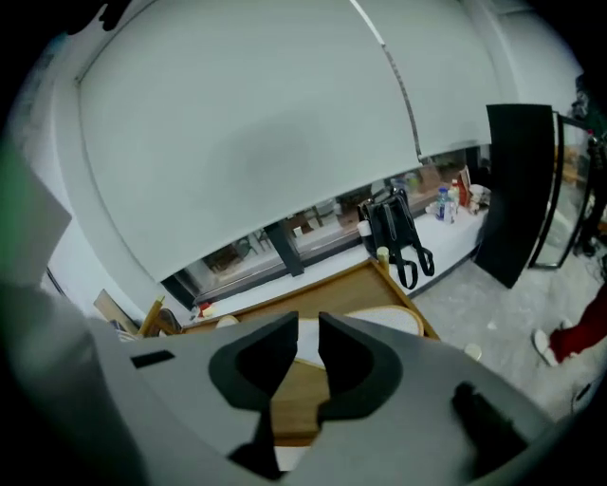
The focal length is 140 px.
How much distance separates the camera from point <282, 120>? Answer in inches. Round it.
17

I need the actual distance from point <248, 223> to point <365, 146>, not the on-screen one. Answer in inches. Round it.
24

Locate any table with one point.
<332, 290>

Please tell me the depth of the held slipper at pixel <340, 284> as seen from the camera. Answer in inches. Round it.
Held slipper not visible.

